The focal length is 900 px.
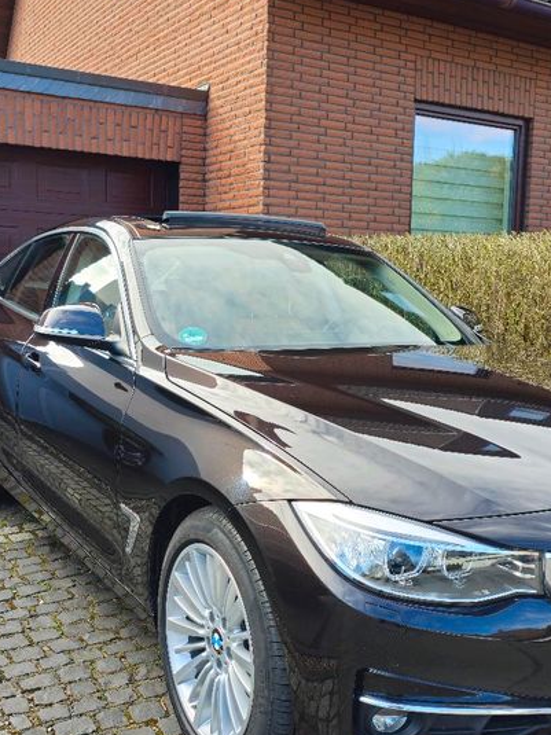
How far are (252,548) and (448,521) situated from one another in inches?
21.5

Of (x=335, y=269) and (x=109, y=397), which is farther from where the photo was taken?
(x=335, y=269)

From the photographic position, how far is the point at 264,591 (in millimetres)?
2313

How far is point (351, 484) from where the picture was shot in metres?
2.21

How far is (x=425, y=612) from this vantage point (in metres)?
2.06

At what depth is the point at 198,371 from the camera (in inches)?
114

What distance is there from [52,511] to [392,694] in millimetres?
2054

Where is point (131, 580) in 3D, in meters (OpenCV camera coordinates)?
(-0.47, 0.70, 3.02)

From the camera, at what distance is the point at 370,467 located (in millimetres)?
2260

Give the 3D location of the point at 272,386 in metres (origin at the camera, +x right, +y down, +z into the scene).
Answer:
(-0.01, 0.06, 2.77)

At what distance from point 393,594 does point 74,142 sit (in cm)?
670

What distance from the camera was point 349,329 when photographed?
3.62m

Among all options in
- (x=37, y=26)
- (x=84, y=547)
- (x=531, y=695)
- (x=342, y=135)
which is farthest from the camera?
(x=37, y=26)

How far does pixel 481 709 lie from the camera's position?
2052 millimetres

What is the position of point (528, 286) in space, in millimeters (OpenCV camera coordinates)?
(1524, -488, 5313)

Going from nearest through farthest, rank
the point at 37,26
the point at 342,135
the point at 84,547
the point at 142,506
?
the point at 142,506
the point at 84,547
the point at 342,135
the point at 37,26

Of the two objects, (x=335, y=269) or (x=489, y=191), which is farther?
(x=489, y=191)

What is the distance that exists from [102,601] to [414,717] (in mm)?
2058

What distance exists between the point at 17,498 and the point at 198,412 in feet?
6.44

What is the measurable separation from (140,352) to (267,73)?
5.06 metres

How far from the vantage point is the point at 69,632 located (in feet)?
11.7

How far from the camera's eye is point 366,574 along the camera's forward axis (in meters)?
2.09

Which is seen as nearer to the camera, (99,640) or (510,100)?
(99,640)
